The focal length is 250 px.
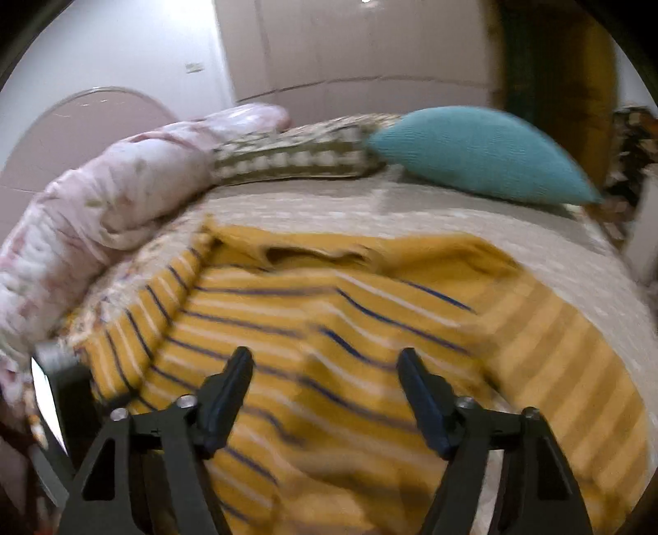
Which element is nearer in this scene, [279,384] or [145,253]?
[279,384]

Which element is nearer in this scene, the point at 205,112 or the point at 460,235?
the point at 460,235

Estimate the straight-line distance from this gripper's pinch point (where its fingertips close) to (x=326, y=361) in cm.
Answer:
5.8

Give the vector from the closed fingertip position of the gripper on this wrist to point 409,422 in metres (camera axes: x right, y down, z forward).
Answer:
(0.058, 0.062, 0.020)

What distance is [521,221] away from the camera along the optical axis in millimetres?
308

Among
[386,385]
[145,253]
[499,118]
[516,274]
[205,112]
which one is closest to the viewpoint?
[386,385]

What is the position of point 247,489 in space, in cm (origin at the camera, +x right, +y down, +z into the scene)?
(-5.4, 14.6, 12.6)

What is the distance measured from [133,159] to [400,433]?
2.151 ft

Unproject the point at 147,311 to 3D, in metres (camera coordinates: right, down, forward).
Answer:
(-0.217, 0.036, 0.250)

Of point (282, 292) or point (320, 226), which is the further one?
point (320, 226)

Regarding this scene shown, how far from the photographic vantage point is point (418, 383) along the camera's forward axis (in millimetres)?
85

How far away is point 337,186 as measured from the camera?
0.468 m

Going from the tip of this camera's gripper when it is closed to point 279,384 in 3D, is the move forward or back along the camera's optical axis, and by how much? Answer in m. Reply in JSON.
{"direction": "forward", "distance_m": 0.062}

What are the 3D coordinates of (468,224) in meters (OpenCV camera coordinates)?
(0.209, -0.082, 0.319)

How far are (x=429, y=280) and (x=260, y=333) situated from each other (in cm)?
17.7

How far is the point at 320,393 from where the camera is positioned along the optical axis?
0.558ft

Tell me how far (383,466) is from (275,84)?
2.366m

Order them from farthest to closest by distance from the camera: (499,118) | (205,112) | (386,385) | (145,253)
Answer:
(205,112) → (145,253) → (499,118) → (386,385)

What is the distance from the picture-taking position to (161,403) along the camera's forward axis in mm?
187

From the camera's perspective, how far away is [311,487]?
0.412ft

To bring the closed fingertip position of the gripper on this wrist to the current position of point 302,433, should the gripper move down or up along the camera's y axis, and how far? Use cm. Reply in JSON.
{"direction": "down", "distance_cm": 7.2}

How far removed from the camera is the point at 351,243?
27.8 cm

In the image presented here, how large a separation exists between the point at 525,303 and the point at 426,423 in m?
0.210

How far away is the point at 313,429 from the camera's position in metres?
0.156

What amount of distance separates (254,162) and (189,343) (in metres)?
0.421

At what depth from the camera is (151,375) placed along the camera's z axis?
21.2 cm

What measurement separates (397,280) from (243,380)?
7.47 inches
